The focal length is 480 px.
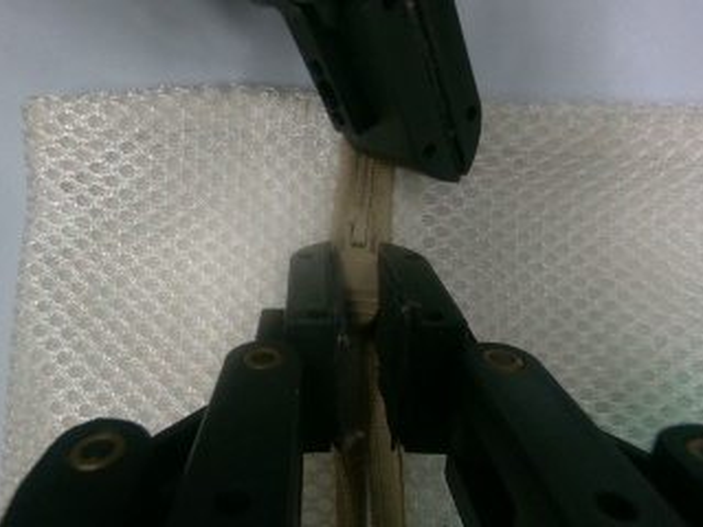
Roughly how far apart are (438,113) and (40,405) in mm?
108

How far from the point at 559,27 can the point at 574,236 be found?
5.4 centimetres

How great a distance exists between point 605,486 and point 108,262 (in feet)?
0.342

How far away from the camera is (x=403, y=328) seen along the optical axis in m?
0.072

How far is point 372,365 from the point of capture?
9.4cm

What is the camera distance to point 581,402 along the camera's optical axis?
117mm

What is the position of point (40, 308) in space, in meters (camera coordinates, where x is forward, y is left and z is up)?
(0.107, 0.074, -0.011)

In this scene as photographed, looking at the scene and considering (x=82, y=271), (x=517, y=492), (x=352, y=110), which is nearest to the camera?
(x=517, y=492)

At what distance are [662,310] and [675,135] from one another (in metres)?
0.043

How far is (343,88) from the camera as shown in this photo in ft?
0.274

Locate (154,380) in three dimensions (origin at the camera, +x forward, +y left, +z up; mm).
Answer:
(108, 46, -28)

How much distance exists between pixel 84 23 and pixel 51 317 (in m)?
0.074

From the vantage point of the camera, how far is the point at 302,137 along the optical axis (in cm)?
11.5

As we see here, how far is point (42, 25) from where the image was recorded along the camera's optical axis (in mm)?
113

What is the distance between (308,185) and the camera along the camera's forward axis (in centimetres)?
11.5

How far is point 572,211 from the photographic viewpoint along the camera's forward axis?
12.2 centimetres

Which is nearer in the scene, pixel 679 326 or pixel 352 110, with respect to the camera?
pixel 352 110

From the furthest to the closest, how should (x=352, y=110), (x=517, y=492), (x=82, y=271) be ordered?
(x=82, y=271) → (x=352, y=110) → (x=517, y=492)

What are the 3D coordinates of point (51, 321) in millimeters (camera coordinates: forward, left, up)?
(106, 71, -14)

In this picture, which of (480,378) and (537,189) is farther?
(537,189)

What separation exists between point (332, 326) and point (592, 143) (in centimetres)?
9.1

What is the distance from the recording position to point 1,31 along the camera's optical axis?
0.111 m

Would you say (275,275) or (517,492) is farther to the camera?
(275,275)
